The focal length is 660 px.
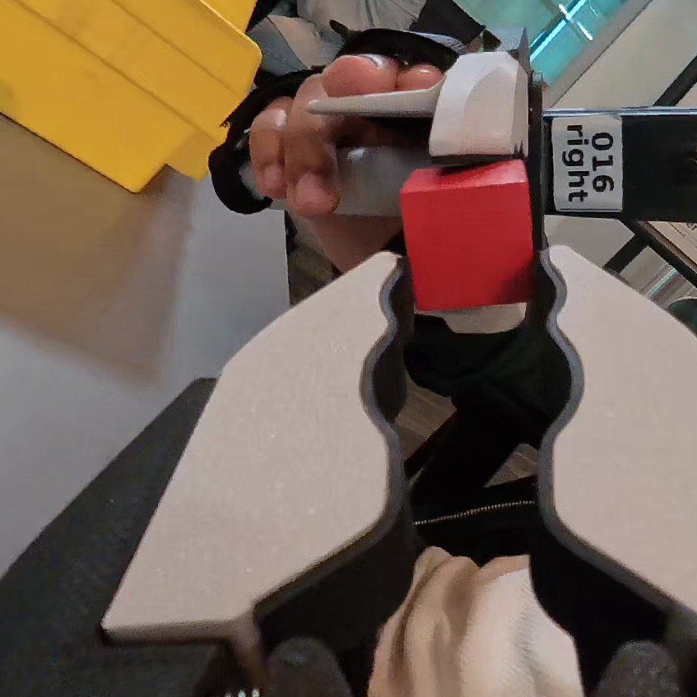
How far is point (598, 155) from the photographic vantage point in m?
0.25

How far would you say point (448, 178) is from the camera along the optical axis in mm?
133

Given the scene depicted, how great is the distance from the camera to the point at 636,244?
89.2 cm

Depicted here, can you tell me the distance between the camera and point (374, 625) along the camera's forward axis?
0.263ft

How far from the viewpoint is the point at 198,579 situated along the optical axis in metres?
0.07

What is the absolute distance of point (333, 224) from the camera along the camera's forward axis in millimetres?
255

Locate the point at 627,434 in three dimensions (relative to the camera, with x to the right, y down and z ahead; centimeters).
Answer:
(3.6, 1.1, 7.9)

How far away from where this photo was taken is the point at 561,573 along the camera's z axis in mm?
70

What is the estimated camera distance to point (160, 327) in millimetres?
296

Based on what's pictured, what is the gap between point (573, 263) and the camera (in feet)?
0.37
